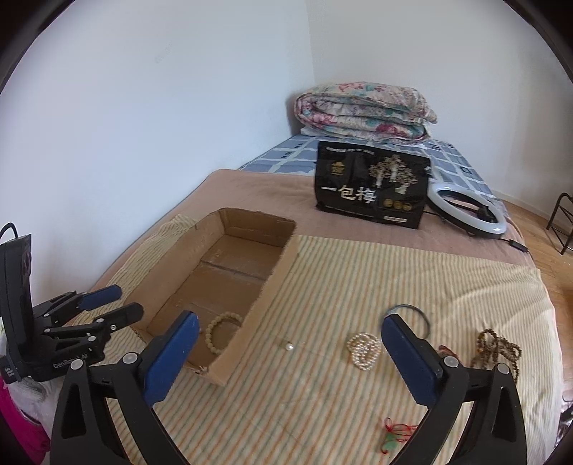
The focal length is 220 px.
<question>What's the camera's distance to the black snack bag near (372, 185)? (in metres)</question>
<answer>0.403 m</answer>
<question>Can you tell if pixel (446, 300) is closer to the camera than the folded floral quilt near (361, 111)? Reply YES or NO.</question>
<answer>YES</answer>
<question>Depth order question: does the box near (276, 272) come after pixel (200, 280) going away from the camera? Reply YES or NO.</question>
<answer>NO</answer>
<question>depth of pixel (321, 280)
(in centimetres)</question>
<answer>32.6 cm</answer>
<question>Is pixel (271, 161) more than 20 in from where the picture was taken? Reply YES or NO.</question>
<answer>YES</answer>
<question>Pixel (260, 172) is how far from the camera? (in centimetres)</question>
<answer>67.0 cm</answer>
